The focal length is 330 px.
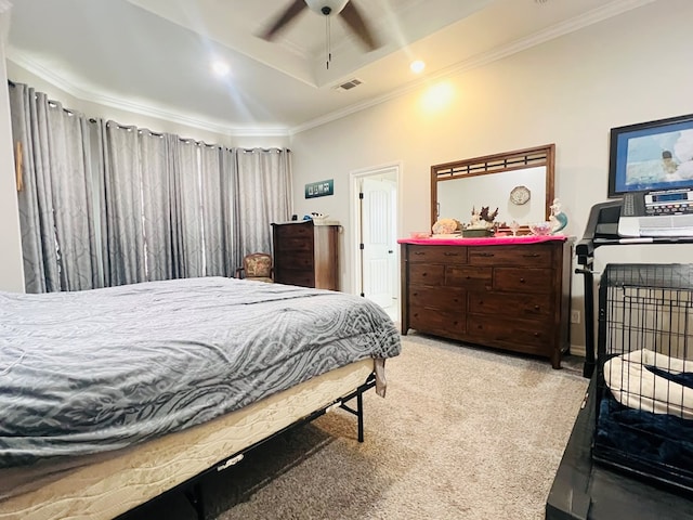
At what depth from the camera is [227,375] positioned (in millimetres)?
1084

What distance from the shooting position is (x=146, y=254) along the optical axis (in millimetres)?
4281

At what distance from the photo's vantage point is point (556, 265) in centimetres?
257

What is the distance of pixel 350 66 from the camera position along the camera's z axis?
3512mm

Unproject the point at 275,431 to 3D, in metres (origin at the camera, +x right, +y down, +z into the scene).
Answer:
(-0.28, 0.67, 1.28)

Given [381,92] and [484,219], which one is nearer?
[484,219]

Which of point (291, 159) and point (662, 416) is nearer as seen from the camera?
point (662, 416)

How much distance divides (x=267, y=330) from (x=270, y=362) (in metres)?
0.12

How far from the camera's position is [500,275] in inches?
112

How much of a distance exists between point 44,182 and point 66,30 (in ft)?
4.57

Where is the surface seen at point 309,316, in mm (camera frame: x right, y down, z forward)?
(-162, 246, 1419)

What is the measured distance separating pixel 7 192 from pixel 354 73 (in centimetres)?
323

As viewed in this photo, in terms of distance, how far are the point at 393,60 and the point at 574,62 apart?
5.21 feet

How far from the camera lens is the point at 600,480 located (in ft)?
4.09

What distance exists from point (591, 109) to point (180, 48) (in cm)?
374

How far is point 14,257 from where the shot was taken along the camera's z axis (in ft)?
8.36

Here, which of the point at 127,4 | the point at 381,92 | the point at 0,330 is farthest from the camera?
the point at 381,92

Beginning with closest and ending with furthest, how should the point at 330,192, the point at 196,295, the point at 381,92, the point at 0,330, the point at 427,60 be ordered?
the point at 0,330 → the point at 196,295 → the point at 427,60 → the point at 381,92 → the point at 330,192

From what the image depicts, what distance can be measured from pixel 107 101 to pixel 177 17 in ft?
6.62

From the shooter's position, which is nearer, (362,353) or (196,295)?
(362,353)

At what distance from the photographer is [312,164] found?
513 centimetres

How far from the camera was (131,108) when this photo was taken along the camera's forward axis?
4.21m

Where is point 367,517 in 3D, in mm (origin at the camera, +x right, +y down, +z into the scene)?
(80, 969, 1234)
